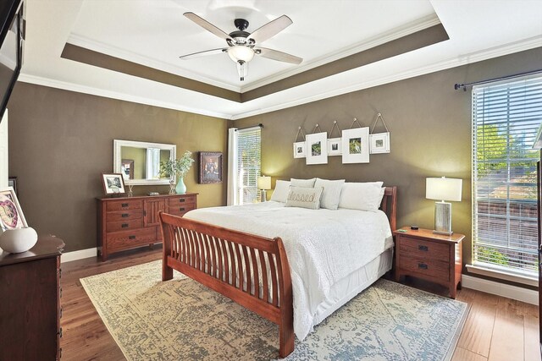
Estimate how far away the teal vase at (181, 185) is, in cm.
487.5
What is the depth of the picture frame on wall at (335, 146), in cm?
424.2
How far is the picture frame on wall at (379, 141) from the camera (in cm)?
374.0
